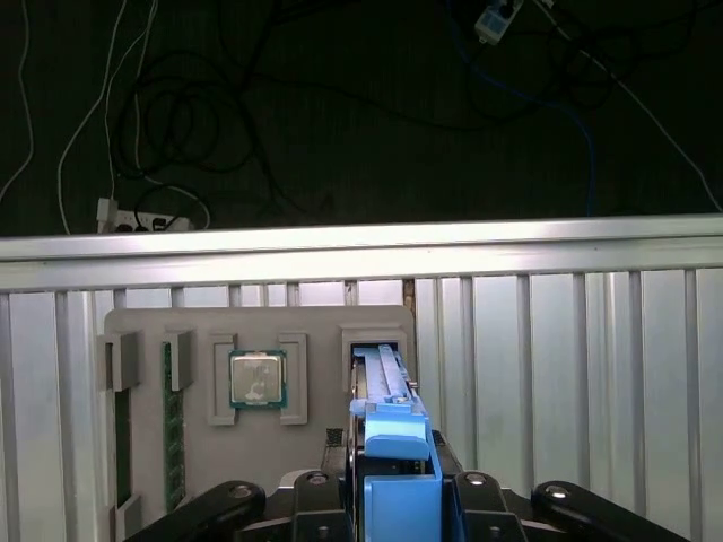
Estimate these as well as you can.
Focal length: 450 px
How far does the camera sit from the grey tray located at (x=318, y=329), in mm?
299 millimeters
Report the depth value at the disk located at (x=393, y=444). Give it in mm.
127 millimeters
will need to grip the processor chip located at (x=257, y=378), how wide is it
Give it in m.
0.037 meters
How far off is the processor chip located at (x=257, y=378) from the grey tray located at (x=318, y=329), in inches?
2.0 inches
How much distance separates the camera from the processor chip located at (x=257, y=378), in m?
0.286 meters
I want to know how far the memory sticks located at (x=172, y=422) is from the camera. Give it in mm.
281 millimeters
